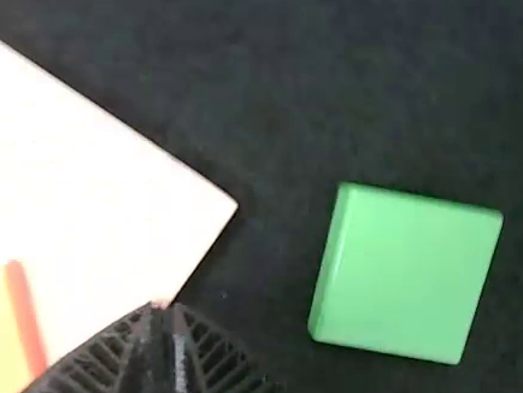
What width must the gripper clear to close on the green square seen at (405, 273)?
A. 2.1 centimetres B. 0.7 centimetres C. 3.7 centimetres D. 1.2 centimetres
C

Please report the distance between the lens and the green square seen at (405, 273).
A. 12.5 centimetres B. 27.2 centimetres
A

